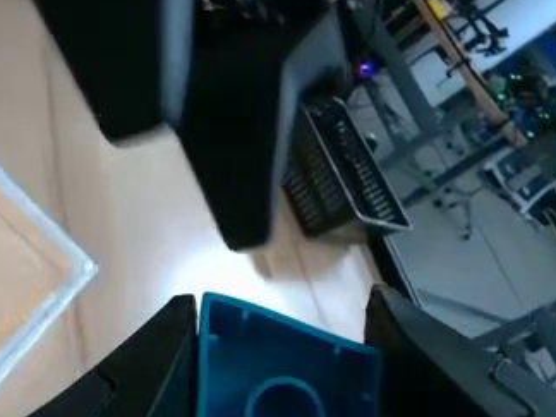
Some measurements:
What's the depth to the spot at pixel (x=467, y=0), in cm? 367.4 centimeters
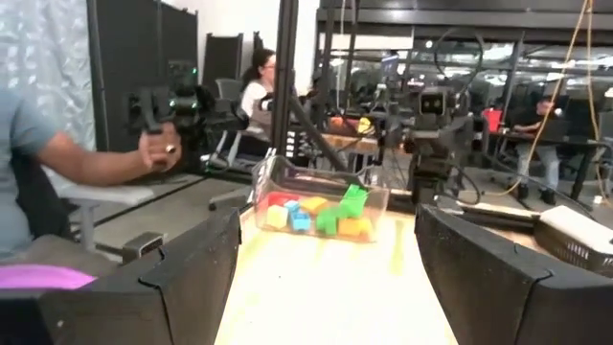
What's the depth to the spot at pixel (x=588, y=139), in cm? 377.6 centimeters
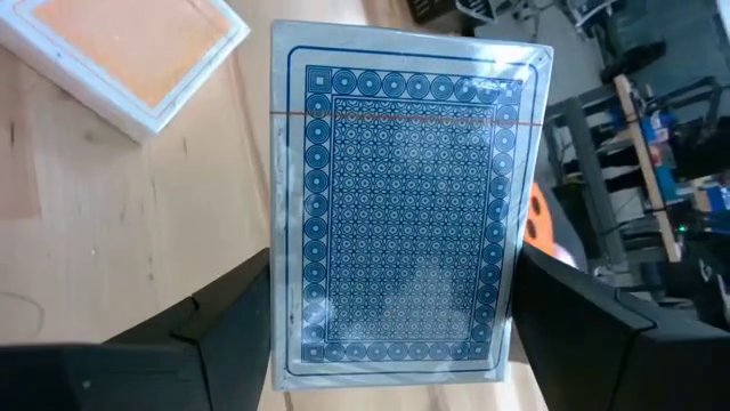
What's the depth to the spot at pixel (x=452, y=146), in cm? 8.5 centimeters
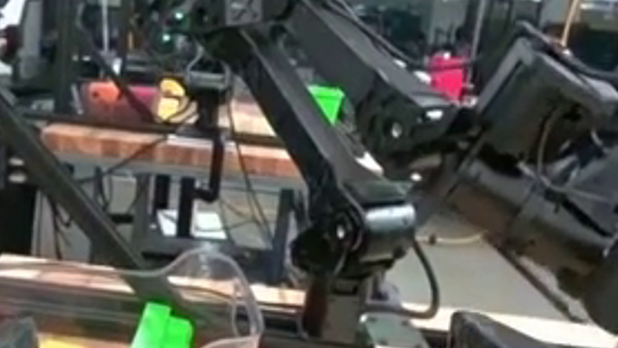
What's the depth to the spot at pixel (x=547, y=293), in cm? 342.8 centimeters
